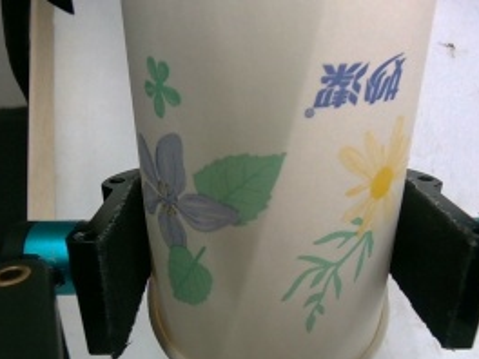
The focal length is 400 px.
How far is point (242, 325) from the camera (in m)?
0.083
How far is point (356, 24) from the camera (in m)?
0.060
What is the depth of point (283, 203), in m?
0.072
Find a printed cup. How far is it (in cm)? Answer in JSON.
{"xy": [276, 80], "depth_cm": 6.2}
